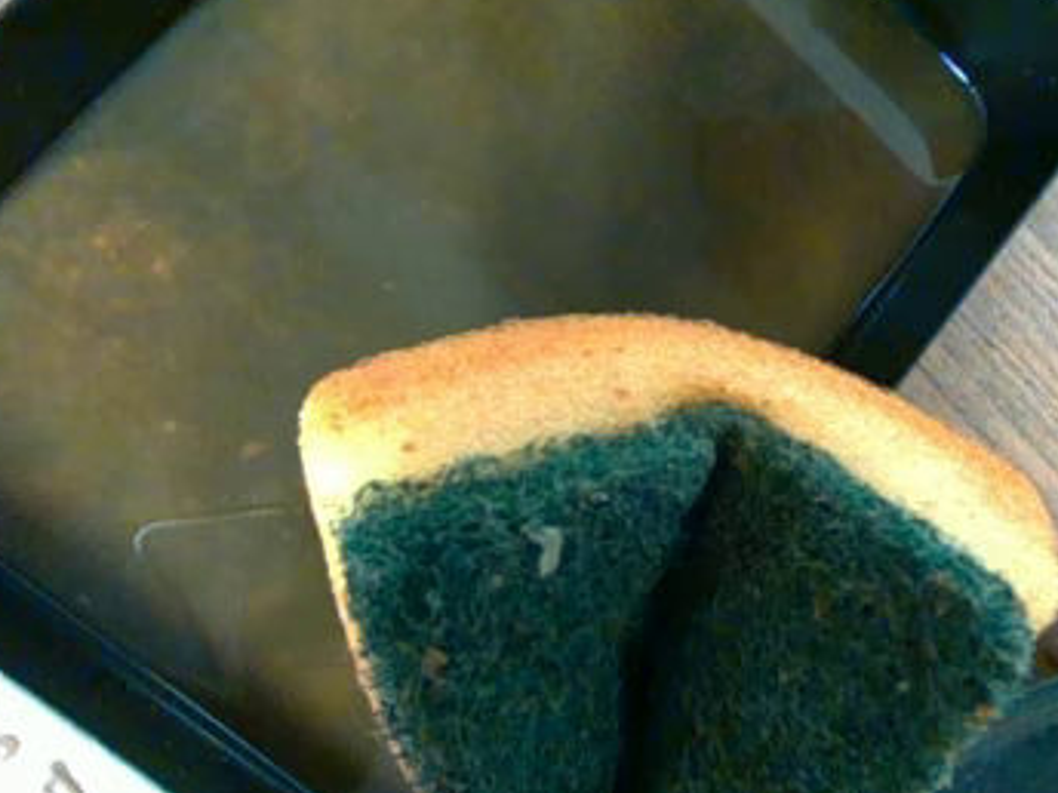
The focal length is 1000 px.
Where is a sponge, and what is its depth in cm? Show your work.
Position in the image: (699, 585)
Endpoints: (375, 706), (986, 454)
Span in pixels = √((986 − 375)² + (706 − 454)²) = 661 px
Real span ≈ 4.3 cm
Distance = focal length × real span / span in pixels = 1000 × 4.3 / 661 = 6.5 cm
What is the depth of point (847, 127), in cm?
27.0
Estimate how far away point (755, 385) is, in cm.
6.5
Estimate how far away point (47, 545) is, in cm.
22.3
